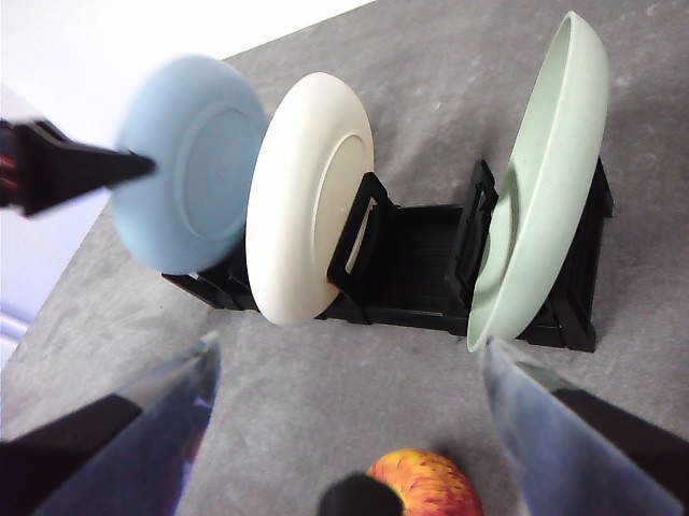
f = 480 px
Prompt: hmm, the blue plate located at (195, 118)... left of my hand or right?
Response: left

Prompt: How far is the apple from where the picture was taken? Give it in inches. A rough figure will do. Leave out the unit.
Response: 10

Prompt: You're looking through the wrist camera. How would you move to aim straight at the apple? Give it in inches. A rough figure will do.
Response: right 2, then down 6

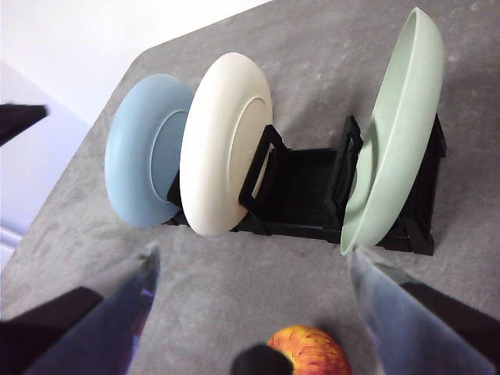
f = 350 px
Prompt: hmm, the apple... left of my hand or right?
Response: right

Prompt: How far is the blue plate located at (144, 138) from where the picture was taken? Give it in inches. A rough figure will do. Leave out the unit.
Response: 15

